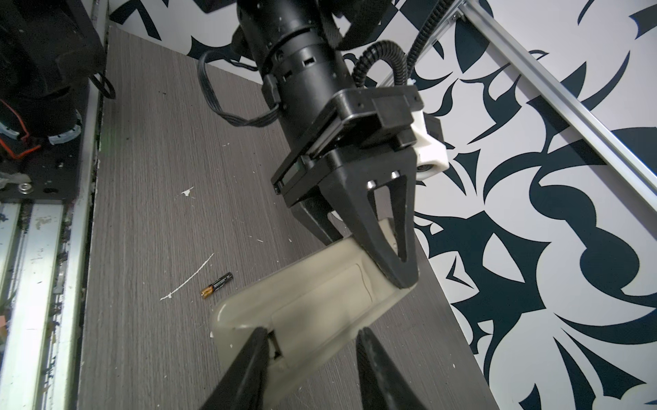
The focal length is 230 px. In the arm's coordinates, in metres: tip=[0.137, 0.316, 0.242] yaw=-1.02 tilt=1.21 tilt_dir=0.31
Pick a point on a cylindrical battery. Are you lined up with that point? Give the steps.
Cylindrical battery: at (216, 285)
Spot straight below the gripper: (294, 344)
Error right in the picture ≈ -0.002 m
Error up in the picture ≈ 0.095 m
Picture right, in the arm's axes = (cos(yaw), sin(yaw)) = (cos(-1.02), sin(-1.02)) = (0.523, -0.852)
Picture up, in the arm's axes = (-sin(yaw), cos(yaw)) = (0.852, 0.523)
Move = error right × picture right + error up × picture up = -0.002 × (0.523, -0.852) + 0.095 × (0.852, 0.523) = (0.080, 0.051) m
New position = tip + move = (0.137, 0.316) + (0.080, 0.051) = (0.217, 0.367) m
Distance to move = √(0.080² + 0.051²) = 0.095 m
Lined up (within 0.02 m)? 0.095 ≥ 0.02, so no
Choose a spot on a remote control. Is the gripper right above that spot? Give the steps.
Remote control: at (302, 305)
Spot straight below the gripper: (294, 344)
Error right in the picture ≈ 0.002 m
Error up in the picture ≈ 0.015 m
Picture right, in the arm's axes = (cos(yaw), sin(yaw)) = (cos(-1.02), sin(-1.02)) = (0.523, -0.852)
Picture up, in the arm's axes = (-sin(yaw), cos(yaw)) = (0.852, 0.523)
Move = error right × picture right + error up × picture up = 0.002 × (0.523, -0.852) + 0.015 × (0.852, 0.523) = (0.014, 0.006) m
New position = tip + move = (0.137, 0.316) + (0.014, 0.006) = (0.151, 0.322) m
Distance to move = √(0.014² + 0.006²) = 0.015 m
Lined up (within 0.02 m)? 0.015 < 0.02, so yes
